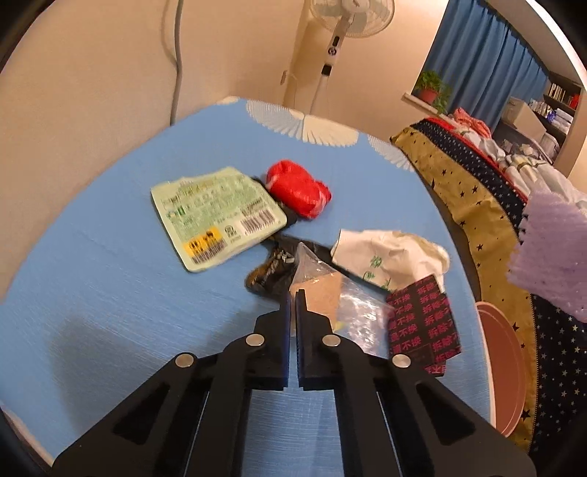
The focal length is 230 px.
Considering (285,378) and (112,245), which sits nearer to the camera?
(285,378)

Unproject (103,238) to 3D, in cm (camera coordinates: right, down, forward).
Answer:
(-16.5, -0.1, 14.5)

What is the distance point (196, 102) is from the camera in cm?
34.0

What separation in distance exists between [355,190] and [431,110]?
4.838 feet

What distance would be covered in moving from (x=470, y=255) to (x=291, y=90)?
1378mm

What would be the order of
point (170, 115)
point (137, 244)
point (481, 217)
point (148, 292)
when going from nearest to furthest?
point (148, 292) < point (137, 244) < point (170, 115) < point (481, 217)

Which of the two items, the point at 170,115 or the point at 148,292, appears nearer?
the point at 148,292

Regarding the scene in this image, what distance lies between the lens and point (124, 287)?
12.9 centimetres

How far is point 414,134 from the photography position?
896 millimetres

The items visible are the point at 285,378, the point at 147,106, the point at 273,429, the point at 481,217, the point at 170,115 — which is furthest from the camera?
the point at 481,217

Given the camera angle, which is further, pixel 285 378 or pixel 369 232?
pixel 369 232

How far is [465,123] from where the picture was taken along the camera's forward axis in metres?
1.233

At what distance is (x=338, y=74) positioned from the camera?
112.4 centimetres

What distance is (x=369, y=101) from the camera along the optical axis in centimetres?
123.0

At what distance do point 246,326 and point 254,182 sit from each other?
0.453 feet

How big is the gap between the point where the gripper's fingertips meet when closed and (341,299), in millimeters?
49

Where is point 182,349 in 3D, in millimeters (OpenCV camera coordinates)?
(-70, 69, 117)

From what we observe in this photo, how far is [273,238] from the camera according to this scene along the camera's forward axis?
0.194 m

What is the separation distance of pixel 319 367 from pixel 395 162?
18.34 inches

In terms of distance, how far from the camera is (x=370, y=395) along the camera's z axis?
50mm

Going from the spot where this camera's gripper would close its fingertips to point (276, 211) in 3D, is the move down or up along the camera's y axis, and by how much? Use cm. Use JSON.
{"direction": "up", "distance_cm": 6.0}

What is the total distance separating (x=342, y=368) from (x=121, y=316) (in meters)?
0.143

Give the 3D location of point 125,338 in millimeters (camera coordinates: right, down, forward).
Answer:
(-110, 64, 107)

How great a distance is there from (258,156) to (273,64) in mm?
747

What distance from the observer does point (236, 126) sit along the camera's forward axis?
35.1cm

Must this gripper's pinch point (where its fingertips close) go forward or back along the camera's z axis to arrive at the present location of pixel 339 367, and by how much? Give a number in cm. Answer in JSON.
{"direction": "back", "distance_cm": 6.5}

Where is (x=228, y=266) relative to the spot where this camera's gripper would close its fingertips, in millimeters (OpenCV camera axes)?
(-51, -14, 39)
